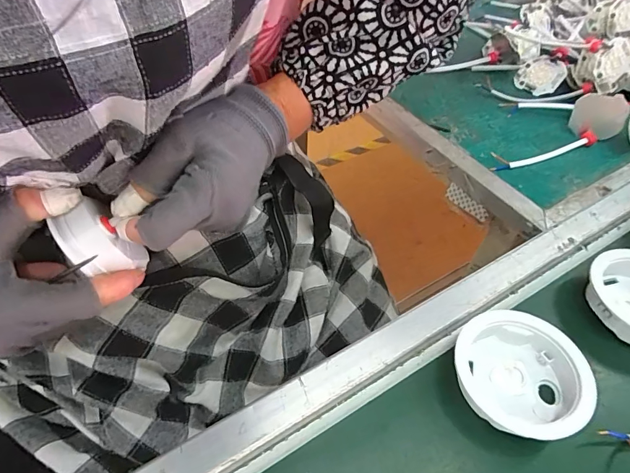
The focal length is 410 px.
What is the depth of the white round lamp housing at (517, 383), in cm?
24.7
